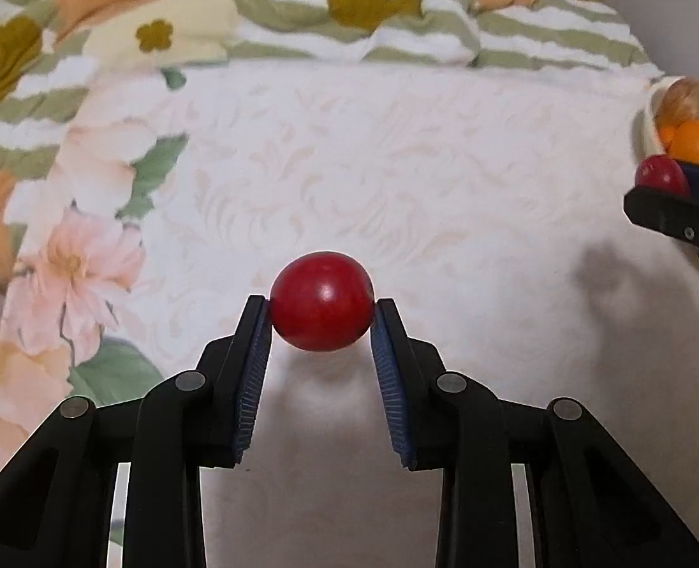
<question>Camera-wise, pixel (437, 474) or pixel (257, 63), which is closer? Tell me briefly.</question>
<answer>Should be pixel (437, 474).</answer>
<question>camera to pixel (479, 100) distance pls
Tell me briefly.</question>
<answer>Approximately 25.8 cm.</answer>
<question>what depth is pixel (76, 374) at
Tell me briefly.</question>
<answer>Somewhere near 17.1 cm.</answer>
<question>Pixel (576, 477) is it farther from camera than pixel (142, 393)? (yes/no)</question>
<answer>no</answer>
